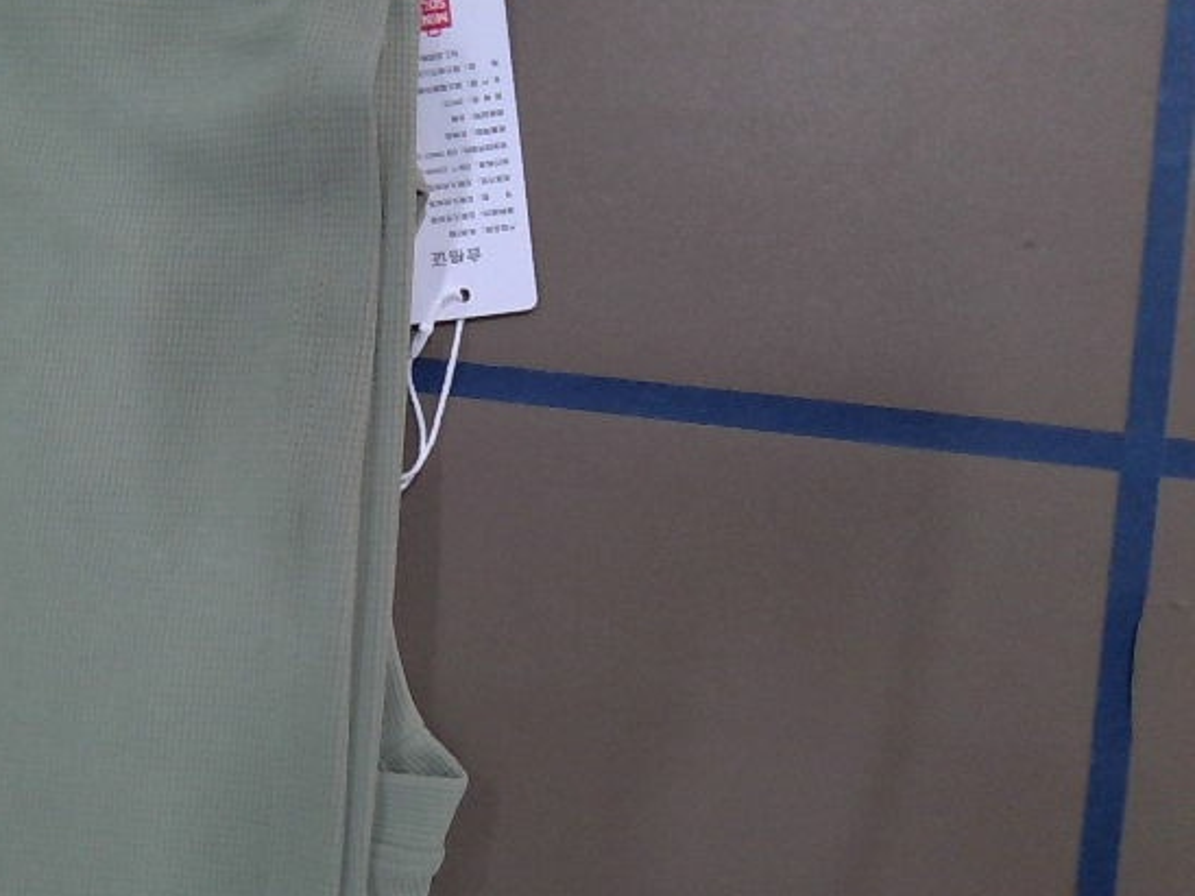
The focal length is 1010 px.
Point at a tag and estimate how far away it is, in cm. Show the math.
Position in the image: (476, 232)
Opposite edges: (417, 141), (520, 141)
Size in pixels = 520 - 417 = 103 px
Real size ≈ 2.9 cm
Depth = focal length * real size / size in pixels = 1010 * 2.9 / 103 = 28.4 cm
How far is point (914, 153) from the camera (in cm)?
26.9
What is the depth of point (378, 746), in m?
0.266
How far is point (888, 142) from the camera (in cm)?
27.0
